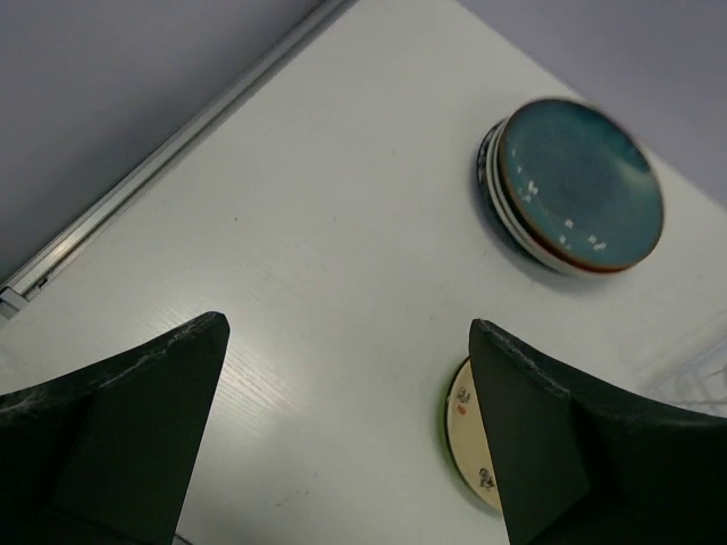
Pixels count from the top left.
Quick check: how far is the metal rail at (x=172, y=170) from the tan plate at (x=468, y=436)? In meters, please. Leave out the unit. -> 0.370
Give me the depth of the metal rail at (x=172, y=170). In meters, please. Leave out the unit. -> 0.420
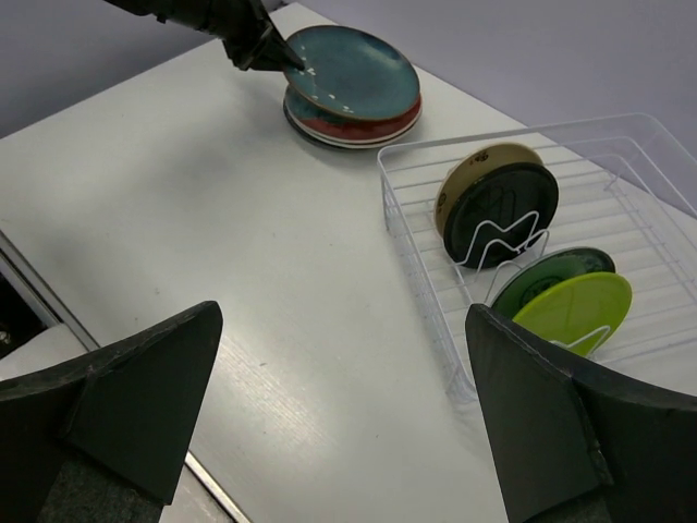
Quick check: how far is pixel (x=314, y=104) from the lime green plate at (x=572, y=311)? In meters, please. Leave out the unit. -> 0.428
Give me the depth of the dark patterned plate at (x=503, y=215). In meters, please. Leave out the unit. -> 0.500
